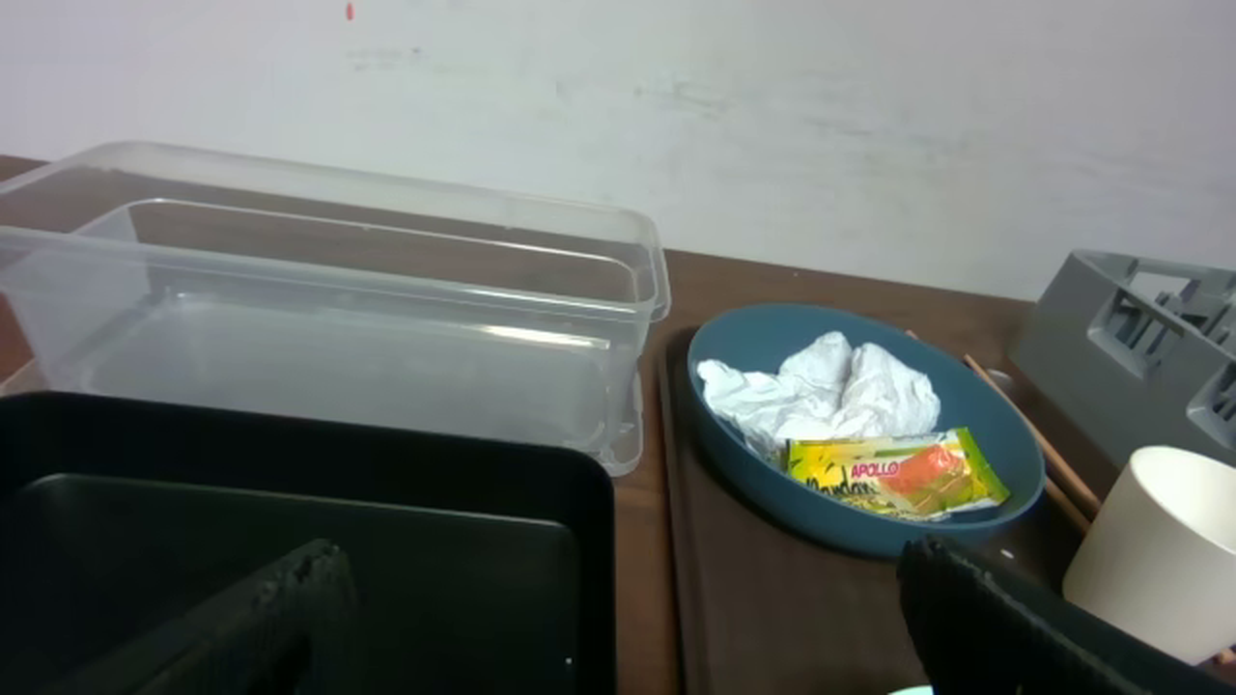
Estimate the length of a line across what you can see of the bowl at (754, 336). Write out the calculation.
Real size ≈ 19.5 cm
Opposite edges: (690, 352), (1018, 516)
Apparent size = √((1018 − 690)² + (516 − 352)²) = 367 px
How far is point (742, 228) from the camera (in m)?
0.62
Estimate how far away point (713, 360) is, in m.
0.41
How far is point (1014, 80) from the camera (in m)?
0.55
